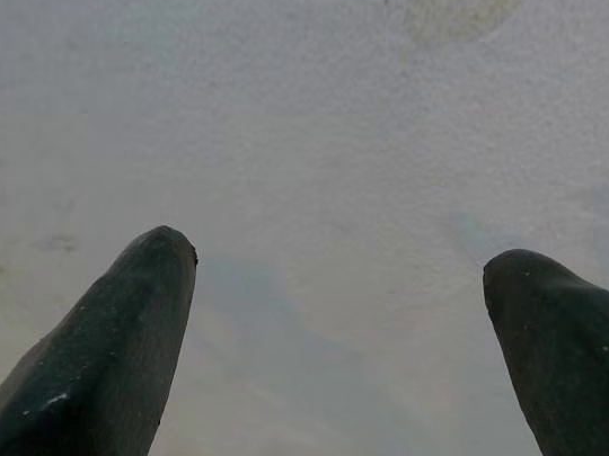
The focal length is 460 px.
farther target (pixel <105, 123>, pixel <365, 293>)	pixel <365, 293>
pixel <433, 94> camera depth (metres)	0.186
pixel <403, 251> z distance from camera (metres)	0.242
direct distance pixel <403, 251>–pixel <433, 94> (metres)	0.087
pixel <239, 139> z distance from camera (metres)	0.216
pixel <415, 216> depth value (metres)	0.226
